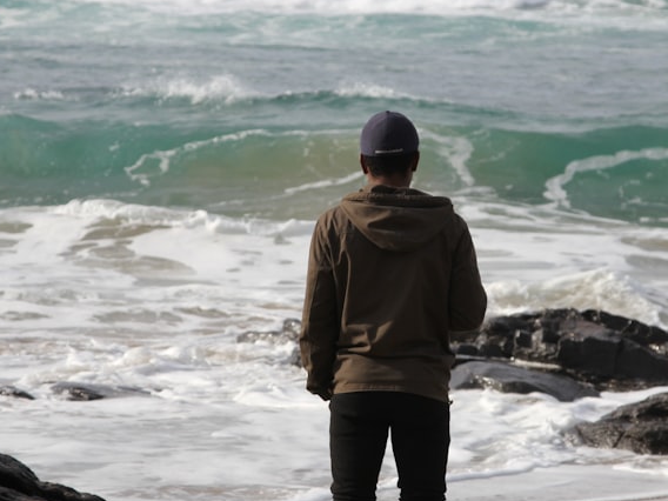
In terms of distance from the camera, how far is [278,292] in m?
27.3

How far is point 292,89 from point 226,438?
38932mm

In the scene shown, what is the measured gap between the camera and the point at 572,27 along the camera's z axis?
7910 centimetres

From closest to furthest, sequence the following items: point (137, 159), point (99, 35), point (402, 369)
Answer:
point (402, 369), point (137, 159), point (99, 35)

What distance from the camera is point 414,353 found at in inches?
311

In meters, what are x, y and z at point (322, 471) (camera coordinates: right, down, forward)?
(-0.06, 1.22, 15.61)

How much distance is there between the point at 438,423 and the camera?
7969 millimetres

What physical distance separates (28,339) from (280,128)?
26010mm

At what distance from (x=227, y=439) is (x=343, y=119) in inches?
1309

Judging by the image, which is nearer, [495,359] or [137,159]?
[495,359]

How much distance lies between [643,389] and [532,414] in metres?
2.15

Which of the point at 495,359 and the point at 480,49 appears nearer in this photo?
the point at 495,359

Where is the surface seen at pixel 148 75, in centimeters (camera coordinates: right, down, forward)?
(-381, -360, 5851)

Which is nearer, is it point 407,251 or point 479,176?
point 407,251

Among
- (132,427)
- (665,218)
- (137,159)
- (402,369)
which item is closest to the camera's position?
(402,369)

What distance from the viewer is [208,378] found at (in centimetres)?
2019

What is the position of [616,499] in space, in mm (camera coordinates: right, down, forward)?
(1457, 1282, 14553)

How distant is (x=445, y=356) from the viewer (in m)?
8.06

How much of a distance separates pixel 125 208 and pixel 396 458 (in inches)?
1074

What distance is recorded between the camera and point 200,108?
52.5 metres

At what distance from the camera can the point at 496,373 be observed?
19.8 meters

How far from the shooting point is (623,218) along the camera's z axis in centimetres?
3887

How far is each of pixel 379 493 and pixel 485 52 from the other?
54.3m
